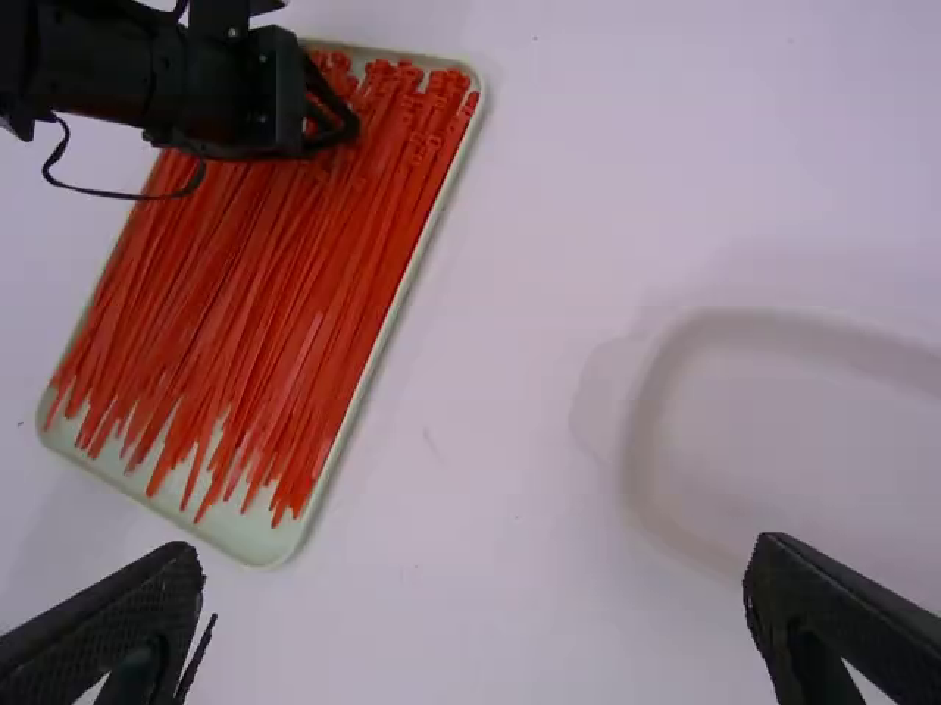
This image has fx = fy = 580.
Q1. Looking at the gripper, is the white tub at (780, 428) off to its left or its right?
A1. Right.

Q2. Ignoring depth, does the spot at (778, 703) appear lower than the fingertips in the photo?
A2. Yes.

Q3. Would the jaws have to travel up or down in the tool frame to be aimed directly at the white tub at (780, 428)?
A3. Down.

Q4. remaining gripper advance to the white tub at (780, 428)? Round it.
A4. 19 centimeters.

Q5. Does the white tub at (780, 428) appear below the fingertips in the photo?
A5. No.

